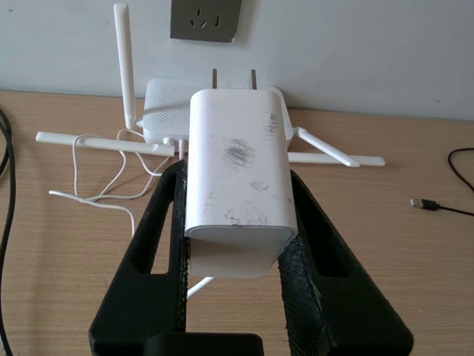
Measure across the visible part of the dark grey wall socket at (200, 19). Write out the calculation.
Physical span ≈ 8.7 cm
Edges: (170, 19), (239, 19)
Span in pixels = 239 − 170 = 69 px
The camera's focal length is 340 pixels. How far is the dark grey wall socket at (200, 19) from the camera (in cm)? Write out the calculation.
Depth = focal length × physical span ÷ span in pixels = 340 × 8.7 ÷ 69 = 42.9 cm
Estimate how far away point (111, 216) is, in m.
0.398
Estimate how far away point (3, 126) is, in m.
0.463
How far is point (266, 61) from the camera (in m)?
0.484
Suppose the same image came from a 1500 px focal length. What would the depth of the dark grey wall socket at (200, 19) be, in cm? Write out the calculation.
Depth = focal length × physical span ÷ span in pixels = 1500 × 8.7 ÷ 69 = 189.1 cm
